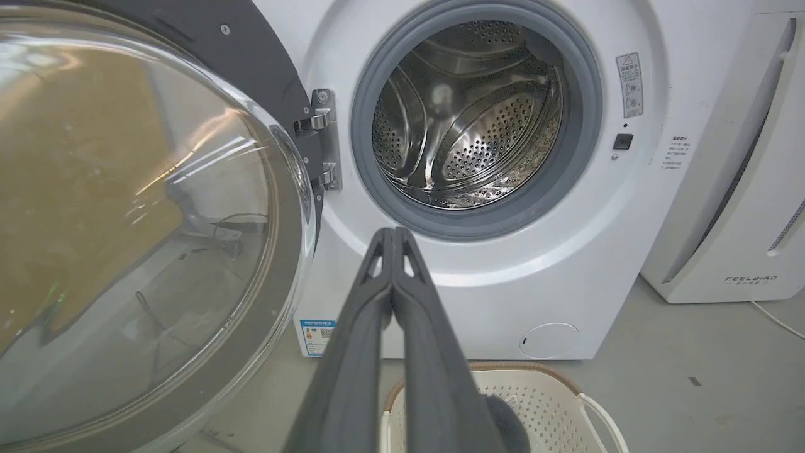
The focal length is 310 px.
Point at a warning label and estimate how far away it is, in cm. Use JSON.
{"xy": [627, 60], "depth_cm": 35.9}
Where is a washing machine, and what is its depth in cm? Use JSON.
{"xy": [423, 85], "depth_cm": 72.5}
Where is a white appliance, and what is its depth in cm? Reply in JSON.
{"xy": [727, 250], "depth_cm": 66.2}
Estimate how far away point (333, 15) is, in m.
0.345
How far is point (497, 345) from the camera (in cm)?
59.7
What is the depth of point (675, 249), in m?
0.744
